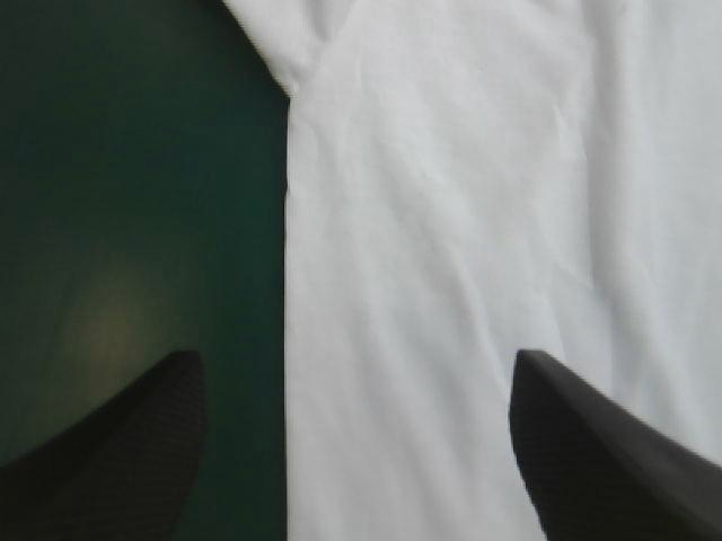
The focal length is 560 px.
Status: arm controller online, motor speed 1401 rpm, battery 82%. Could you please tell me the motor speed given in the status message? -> The motor speed is 1401 rpm.
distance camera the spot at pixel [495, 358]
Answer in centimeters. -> 23.3 cm
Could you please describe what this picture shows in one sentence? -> The picture shows a close view of a lightly wrinkled white cloth lying on a dark green surface, with two dark gripper fingers reaching in from the lower corners.
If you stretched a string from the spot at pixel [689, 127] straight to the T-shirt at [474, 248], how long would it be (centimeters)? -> 10.6 cm
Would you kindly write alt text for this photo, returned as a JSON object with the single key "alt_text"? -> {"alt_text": "White fabric with soft wrinkles on a dark green surface, with two dark gripper fingers at the bottom."}
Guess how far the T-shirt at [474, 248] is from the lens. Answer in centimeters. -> 23.6 cm
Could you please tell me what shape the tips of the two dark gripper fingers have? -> The tips of the two dark fingers are blunt and rounded.
